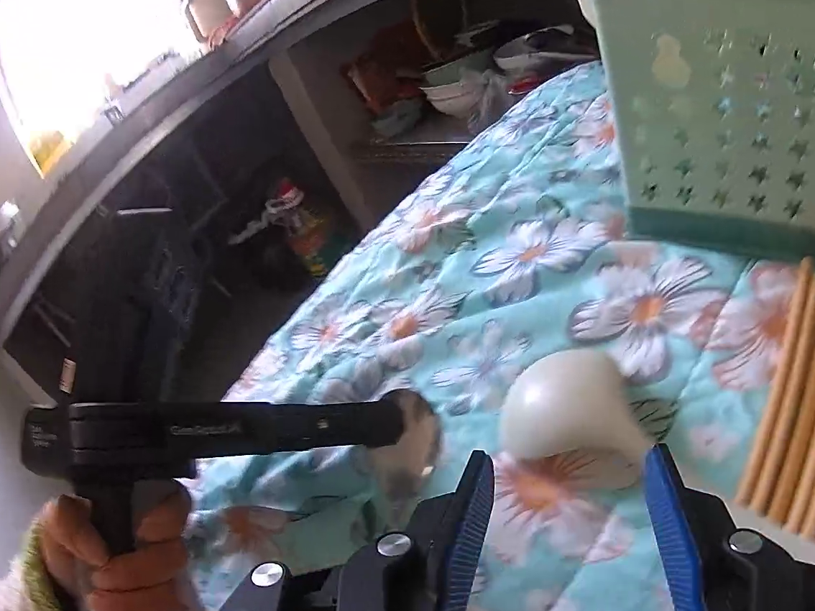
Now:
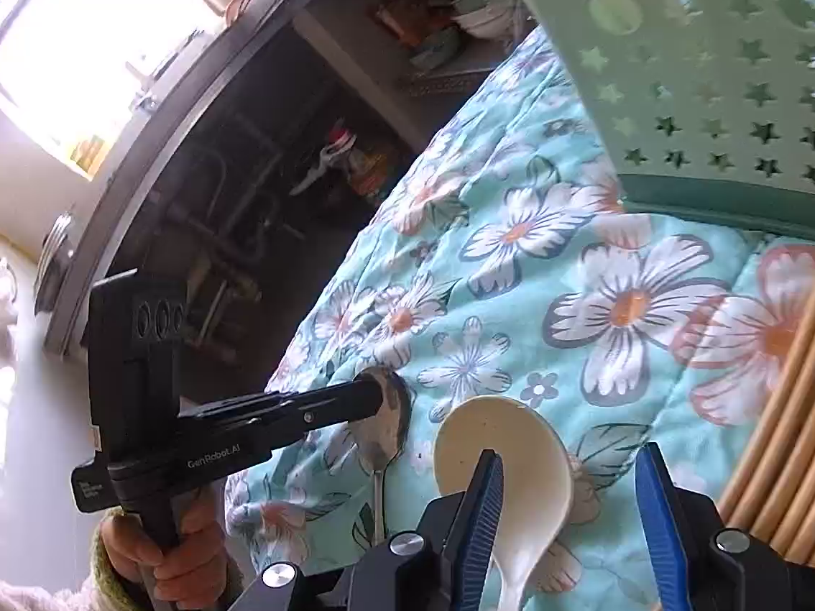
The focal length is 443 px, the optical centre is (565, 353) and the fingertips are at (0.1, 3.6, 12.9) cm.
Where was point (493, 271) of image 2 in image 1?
[511, 282]
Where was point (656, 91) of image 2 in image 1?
[683, 137]
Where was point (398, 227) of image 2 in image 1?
[401, 245]
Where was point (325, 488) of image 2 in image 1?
[308, 491]
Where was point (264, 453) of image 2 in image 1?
[266, 443]
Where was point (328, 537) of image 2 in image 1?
[310, 540]
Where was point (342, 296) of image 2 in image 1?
[329, 309]
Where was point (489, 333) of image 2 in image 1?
[511, 333]
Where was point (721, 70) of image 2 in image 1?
[737, 124]
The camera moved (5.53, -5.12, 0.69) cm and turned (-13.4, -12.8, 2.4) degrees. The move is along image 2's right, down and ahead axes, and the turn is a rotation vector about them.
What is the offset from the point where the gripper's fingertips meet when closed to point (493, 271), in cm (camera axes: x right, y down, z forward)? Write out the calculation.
In image 1: (511, 282)
Lens distortion: small
With the camera's turn undone = (511, 282) rotated by (13.4, 12.8, -2.4) degrees = (605, 170)
Shift in x = 605 − 493 = 112 px
Pixels from centre = 605 − 565 = 40 px
Depth = (focal length × move right − pixels from centre × move ahead) ÷ shift = (443 × 5.53 − 40 × 0.69) ÷ 112 = (2449.79 − 27.6) ÷ 112 = 2422.19 ÷ 112 = 21.6 cm
Right of the camera = (x − centre x) × depth ÷ focal length = (493 − 565) × 21.6 ÷ 443 = -3.5 cm
Down from the camera = (y − centre y) × depth ÷ focal length = (271 − 353) × 21.6 ÷ 443 = -4.0 cm
Offset = (right, down, depth) − fingertips = (-3.5, -4.0, 21.6) − (0.1, 3.6, 12.9) = (-3.6, -7.6, 8.7) cm
Would closing now pinch that exact spot? no
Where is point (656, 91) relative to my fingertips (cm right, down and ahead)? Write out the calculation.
In image 1: (683, 137)
Lens distortion: noticeable, but triangulation still works here
With the camera's turn undone = (683, 137) rotated by (13.4, 12.8, -2.4) degrees = (816, -52)
Shift in x = 816 − 656 = 160 px
Pixels from centre = 816 − 565 = 251 px
Depth = (focal length × move right − pixels from centre × move ahead) ÷ shift = (443 × 5.53 − 251 × 0.69) ÷ 160 = (2449.79 − 173.19) ÷ 160 = 2276.6 ÷ 160 = 14.2 cm
Right of the camera ≈ 3.4 cm
Down from the camera ≈ -9.8 cm
Offset = (right, down, depth) − fingertips = (3.4, -9.8, 14.2) − (0.1, 3.6, 12.9) = (3.3, -13.4, 1.3) cm
Would closing now pinch that exact spot? no
